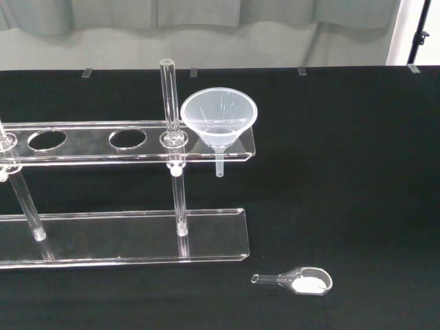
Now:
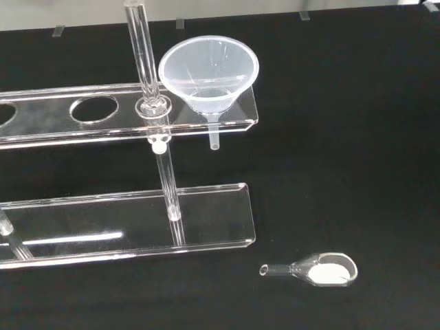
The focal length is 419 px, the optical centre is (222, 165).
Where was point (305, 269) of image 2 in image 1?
[289, 279]
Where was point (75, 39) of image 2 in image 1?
[103, 81]
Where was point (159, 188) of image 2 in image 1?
[171, 208]
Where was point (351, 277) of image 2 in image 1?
[327, 288]
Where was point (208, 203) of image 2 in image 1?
[211, 223]
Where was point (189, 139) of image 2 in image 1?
[197, 170]
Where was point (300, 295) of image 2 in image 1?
[283, 301]
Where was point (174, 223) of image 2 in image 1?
[182, 237]
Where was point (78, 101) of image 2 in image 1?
[115, 132]
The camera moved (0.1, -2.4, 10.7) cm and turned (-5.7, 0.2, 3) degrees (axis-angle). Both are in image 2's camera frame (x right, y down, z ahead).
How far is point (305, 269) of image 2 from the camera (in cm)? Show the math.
Same point in image 1: (289, 279)
Lens distortion: small
Corrected for the turn = (289, 279) rotated by (5.7, -0.2, -3) degrees = (291, 232)
Shift in y = 232 - 269 = -37 px
Pixels from centre = 232 - 165 = 67 px
Depth = (focal length × move down - pixels from centre × move ahead) / shift = (419 × (-2.4) - 67 × 10.7) / (-37) = (-1005.6 - 716.9) / (-37) = -1722.5 / (-37) = 46.6 cm
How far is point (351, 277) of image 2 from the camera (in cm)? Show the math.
Same point in image 1: (327, 288)
Lens distortion: small
Corrected for the turn = (327, 288) rotated by (5.7, -0.2, -3) degrees = (328, 238)
Shift in y = 238 - 277 = -39 px
Pixels from centre = 238 - 165 = 73 px
Depth = (focal length × move down - pixels from centre × move ahead) / shift = (419 × (-2.4) - 73 × 10.7) / (-39) = (-1005.6 - 781.1) / (-39) = -1786.7 / (-39) = 45.8 cm
